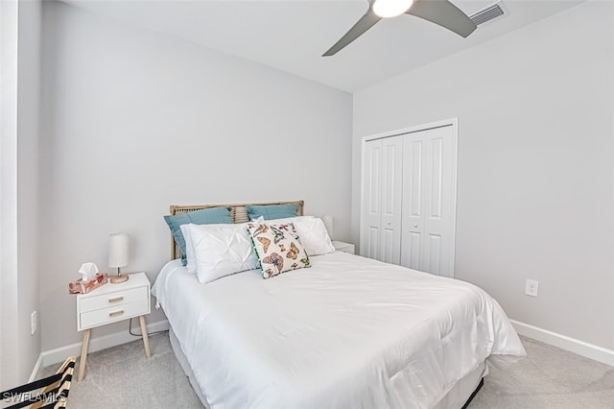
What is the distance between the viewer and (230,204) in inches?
113

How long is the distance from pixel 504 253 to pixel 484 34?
6.64ft

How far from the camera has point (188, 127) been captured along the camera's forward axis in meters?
2.61

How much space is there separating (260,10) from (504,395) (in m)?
3.15

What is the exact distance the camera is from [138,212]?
7.82 ft

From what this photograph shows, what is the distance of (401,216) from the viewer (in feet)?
11.4

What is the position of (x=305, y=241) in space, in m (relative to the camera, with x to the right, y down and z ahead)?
(-0.01, 0.34, 2.61)

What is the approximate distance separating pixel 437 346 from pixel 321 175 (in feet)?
8.64

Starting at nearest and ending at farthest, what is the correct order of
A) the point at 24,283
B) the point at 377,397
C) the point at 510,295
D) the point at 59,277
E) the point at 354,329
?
1. the point at 377,397
2. the point at 354,329
3. the point at 24,283
4. the point at 59,277
5. the point at 510,295

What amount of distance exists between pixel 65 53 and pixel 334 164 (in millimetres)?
2851

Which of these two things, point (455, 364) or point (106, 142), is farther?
point (106, 142)

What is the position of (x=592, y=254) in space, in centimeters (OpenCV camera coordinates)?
(220, 39, 218)

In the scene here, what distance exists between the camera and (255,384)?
976 millimetres

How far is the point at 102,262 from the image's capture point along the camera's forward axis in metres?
2.24

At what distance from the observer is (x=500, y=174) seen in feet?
8.69

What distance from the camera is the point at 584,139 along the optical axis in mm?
2189

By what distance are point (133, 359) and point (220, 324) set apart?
4.24ft

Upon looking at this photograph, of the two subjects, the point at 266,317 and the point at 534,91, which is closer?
the point at 266,317

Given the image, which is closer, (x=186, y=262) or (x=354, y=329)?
(x=354, y=329)

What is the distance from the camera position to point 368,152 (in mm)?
3857

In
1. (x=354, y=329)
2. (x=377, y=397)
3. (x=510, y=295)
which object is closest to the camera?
(x=377, y=397)

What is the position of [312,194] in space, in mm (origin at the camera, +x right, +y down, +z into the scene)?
(68, -129, 3629)

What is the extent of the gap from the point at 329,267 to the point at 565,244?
76.0 inches
